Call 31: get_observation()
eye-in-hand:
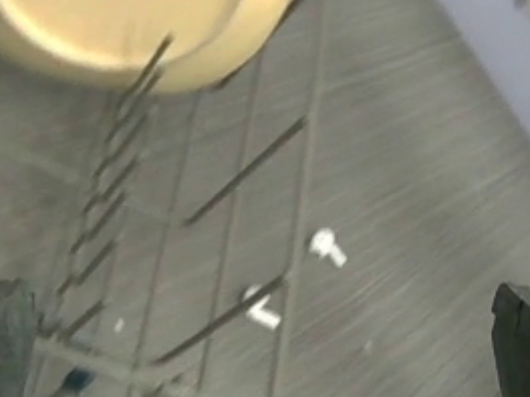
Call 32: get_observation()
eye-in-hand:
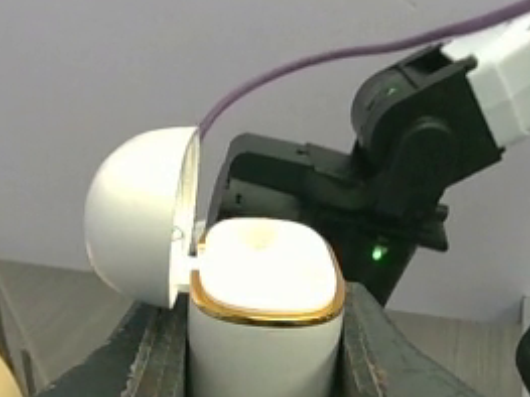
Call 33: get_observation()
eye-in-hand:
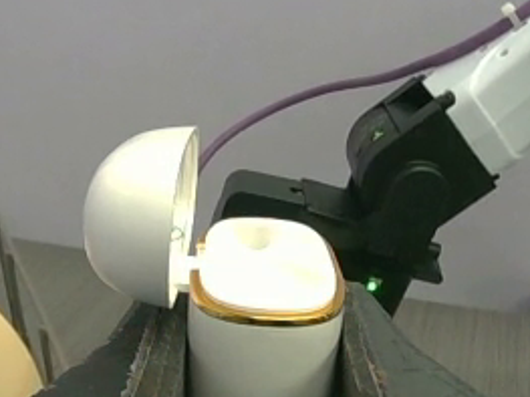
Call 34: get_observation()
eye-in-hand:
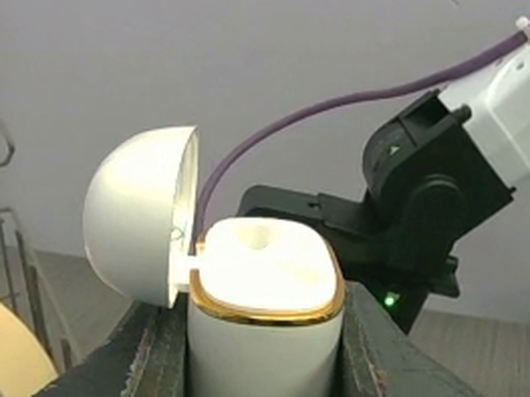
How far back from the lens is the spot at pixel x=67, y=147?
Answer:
954 mm
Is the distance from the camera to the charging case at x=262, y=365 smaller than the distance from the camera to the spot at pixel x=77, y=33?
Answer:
Yes
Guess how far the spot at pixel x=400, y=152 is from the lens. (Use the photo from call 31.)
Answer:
671 mm
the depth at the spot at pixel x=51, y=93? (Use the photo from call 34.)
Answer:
938 mm
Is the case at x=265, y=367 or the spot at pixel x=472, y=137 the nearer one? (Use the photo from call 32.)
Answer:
The case at x=265, y=367
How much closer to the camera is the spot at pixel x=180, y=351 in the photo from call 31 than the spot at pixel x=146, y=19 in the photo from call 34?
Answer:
405 mm
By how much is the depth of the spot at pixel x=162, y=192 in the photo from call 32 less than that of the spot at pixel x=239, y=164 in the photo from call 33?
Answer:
758 mm
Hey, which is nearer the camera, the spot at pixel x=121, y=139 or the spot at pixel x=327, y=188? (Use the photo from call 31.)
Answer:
The spot at pixel x=121, y=139
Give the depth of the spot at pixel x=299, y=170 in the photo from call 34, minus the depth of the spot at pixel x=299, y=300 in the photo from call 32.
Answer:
746 mm
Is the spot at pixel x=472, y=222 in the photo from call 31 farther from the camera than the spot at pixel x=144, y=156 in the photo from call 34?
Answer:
Yes
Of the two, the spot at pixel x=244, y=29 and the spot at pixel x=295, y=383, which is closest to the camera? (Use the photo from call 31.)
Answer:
The spot at pixel x=244, y=29
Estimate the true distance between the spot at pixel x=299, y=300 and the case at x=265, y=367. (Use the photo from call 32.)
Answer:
10 mm
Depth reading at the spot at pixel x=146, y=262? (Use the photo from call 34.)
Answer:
106 mm
